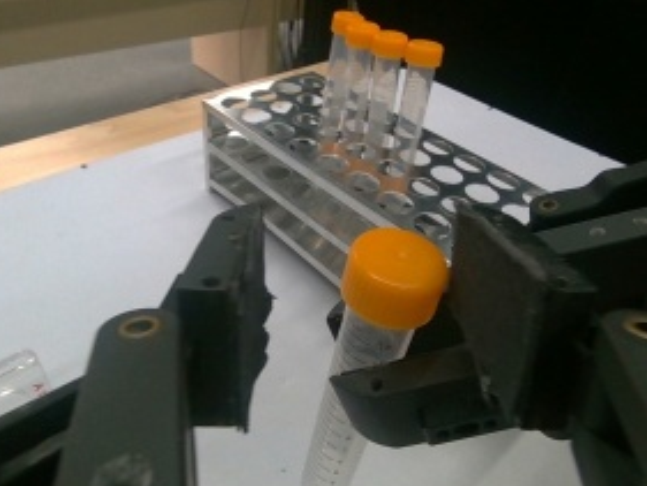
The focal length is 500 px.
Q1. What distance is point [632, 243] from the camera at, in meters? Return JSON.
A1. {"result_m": 0.123}

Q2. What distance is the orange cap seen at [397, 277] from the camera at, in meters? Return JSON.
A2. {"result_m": 0.107}

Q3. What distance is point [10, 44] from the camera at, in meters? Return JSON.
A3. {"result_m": 1.269}

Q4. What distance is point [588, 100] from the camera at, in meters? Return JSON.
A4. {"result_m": 1.014}

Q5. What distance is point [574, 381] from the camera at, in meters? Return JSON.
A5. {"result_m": 0.073}

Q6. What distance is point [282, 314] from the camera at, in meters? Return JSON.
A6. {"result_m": 0.291}

